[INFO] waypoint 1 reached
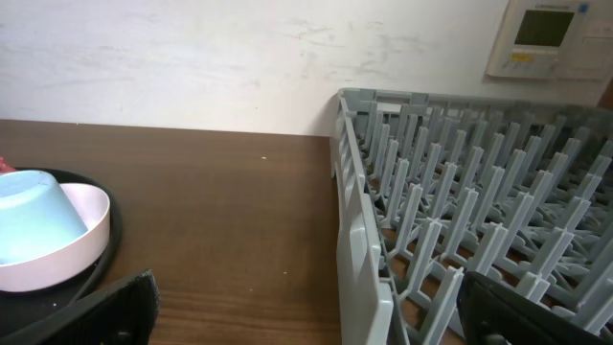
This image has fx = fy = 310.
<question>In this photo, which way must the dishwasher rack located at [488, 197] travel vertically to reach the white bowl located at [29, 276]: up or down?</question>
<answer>Down.</answer>
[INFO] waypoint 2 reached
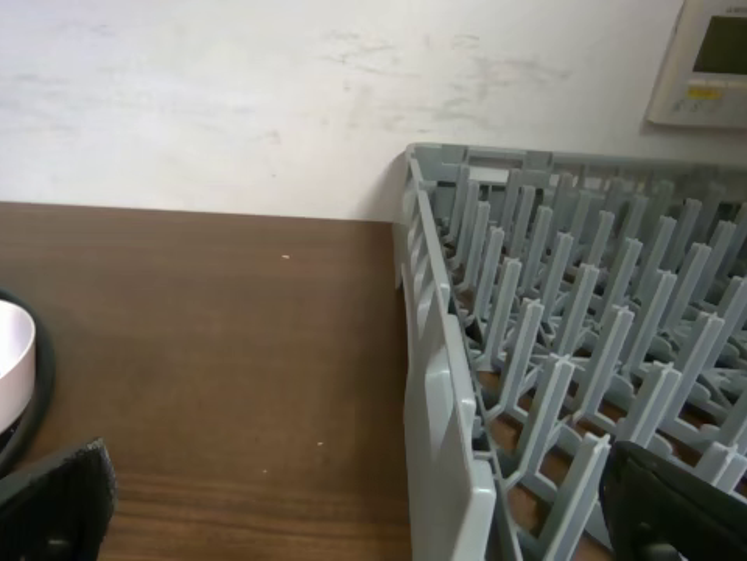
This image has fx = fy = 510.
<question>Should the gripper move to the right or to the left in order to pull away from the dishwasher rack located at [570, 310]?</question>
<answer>Left.</answer>
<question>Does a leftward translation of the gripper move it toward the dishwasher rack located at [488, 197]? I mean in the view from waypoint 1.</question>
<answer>No.</answer>
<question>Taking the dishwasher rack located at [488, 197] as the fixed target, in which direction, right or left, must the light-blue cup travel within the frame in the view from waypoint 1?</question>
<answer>Right.</answer>
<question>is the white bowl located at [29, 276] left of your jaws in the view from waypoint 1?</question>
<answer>Yes.</answer>
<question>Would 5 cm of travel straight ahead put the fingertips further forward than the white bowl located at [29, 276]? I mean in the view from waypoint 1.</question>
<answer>No.</answer>
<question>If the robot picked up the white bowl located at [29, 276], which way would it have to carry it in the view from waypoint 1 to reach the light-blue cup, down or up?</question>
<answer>Up.</answer>
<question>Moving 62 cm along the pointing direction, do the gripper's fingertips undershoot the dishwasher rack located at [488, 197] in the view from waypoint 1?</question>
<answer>No.</answer>
